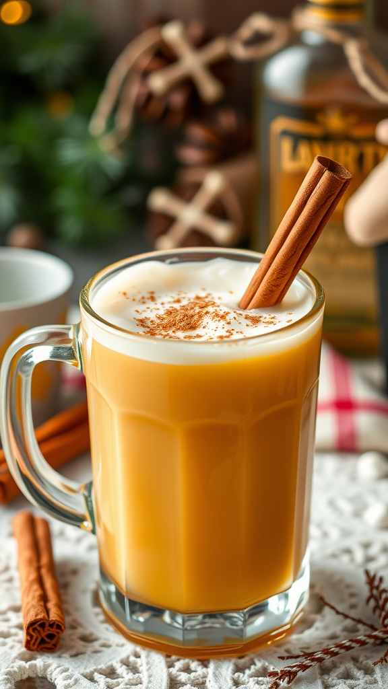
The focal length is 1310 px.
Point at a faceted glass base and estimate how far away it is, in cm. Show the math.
Pixel: (205, 626)
Edges: (112, 624), (297, 620)
Apparent span = sqrt((297 - 112)^2 + (624 - 620)^2) = 185 px
Real span: about 6.6 cm
Depth = focal length * real span / apparent span = 1310 * 6.6 / 185 = 46.7 cm
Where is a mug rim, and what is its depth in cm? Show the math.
Pixel: (203, 253)
Edges: (81, 290), (324, 303)
Apparent span = sqrt((324 - 81)^2 + (303 - 290)^2) = 243 px
Real span: about 8.5 cm
Depth = focal length * real span / apparent span = 1310 * 8.5 / 243 = 45.8 cm
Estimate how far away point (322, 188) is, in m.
0.44
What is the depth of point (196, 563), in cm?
45.5
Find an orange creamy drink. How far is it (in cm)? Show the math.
Pixel: (199, 445)
Edges: (194, 252), (208, 646)
Apparent span = sqrt((208 - 194)^2 + (646 - 252)^2) = 394 px
Real span: about 13.6 cm
Depth = focal length * real span / apparent span = 1310 * 13.6 / 394 = 45.2 cm
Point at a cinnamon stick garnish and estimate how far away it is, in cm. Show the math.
Pixel: (297, 233)
Edges: (254, 307), (337, 163)
Apparent span = sqrt((337 - 254)^2 + (307 - 163)^2) = 166 px
Real span: about 5.7 cm
Depth = focal length * real span / apparent span = 1310 * 5.7 / 166 = 45.0 cm
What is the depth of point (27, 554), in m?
0.51
